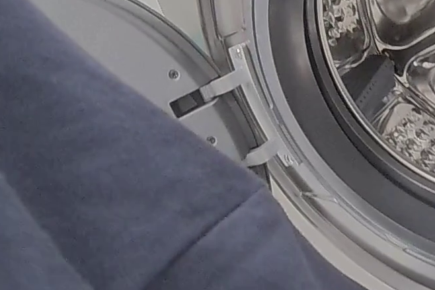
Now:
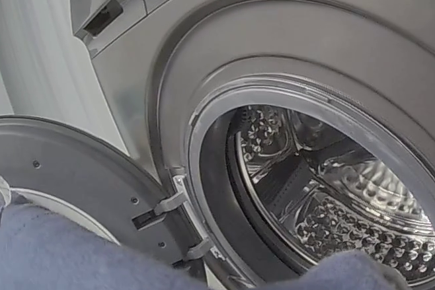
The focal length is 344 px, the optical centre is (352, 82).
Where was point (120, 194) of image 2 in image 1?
[157, 66]
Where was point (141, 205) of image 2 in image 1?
[184, 82]
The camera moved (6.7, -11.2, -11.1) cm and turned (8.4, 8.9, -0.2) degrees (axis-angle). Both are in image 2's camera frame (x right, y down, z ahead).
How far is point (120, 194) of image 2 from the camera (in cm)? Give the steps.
Match in image 1: (157, 66)
Lens distortion: too large to triangulate
Estimated depth ≈ 35.4 cm
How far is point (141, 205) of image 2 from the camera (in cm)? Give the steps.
Match in image 1: (184, 82)
Lens distortion: too large to triangulate
Estimated depth ≈ 36.4 cm
